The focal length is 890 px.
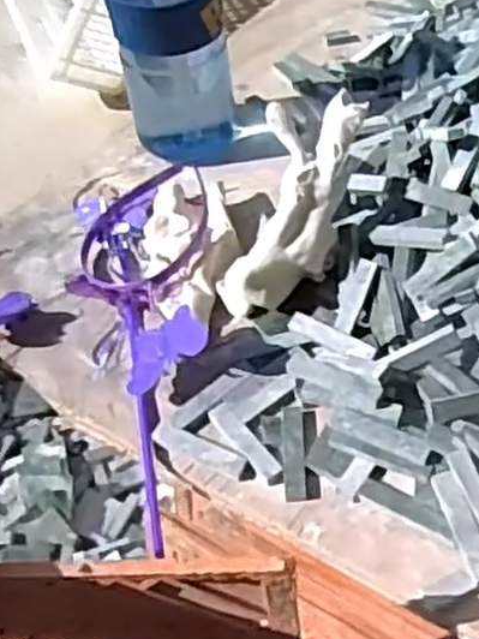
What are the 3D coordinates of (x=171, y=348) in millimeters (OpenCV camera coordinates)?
(-43, 18, 583)

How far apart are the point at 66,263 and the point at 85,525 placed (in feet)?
1.458

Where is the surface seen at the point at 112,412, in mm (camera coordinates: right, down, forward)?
(-81, 59, 592)

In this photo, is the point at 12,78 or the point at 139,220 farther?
the point at 12,78

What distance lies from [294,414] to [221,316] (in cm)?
10.1

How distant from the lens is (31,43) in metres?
1.588

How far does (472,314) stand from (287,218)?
0.135 meters

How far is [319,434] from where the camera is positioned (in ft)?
1.829

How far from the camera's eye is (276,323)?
0.608 meters

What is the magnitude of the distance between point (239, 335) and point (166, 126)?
0.198 metres

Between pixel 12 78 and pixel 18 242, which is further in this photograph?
pixel 12 78

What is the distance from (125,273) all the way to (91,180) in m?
0.114

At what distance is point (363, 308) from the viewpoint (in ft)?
1.956

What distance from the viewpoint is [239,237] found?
69.3cm

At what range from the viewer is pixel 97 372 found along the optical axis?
60.8cm

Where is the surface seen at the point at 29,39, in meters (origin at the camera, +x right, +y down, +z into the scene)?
(-0.371, -0.498, 1.595)

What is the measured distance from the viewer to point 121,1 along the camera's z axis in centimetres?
64.3

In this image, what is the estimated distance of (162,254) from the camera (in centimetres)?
64.0

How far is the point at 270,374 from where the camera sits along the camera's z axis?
1.944ft

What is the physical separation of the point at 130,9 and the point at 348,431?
345 mm
